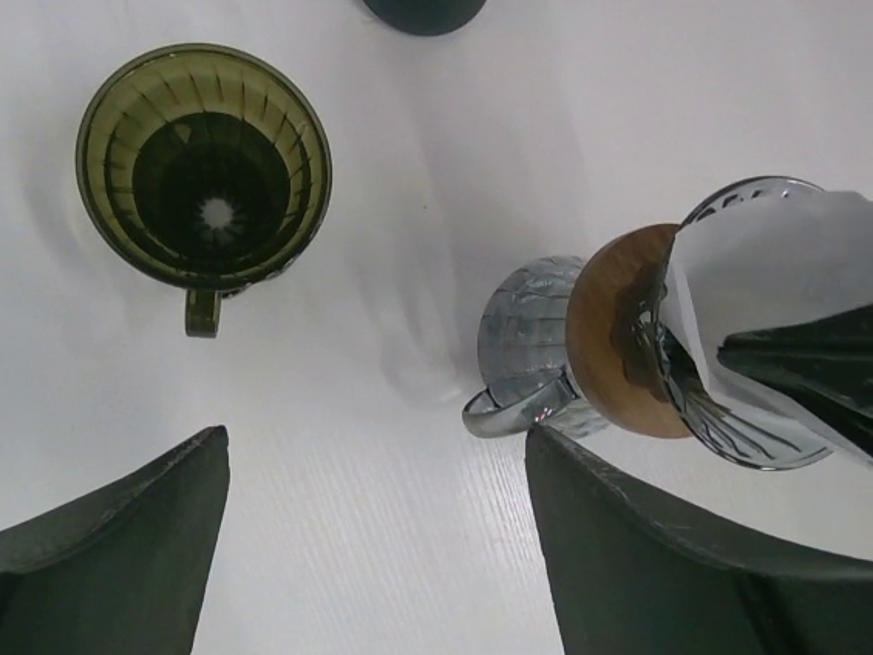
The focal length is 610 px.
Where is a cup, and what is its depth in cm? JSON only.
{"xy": [204, 153], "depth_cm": 30.5}
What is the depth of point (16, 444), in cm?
31.3
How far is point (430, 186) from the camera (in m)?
0.360
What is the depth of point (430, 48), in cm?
36.0
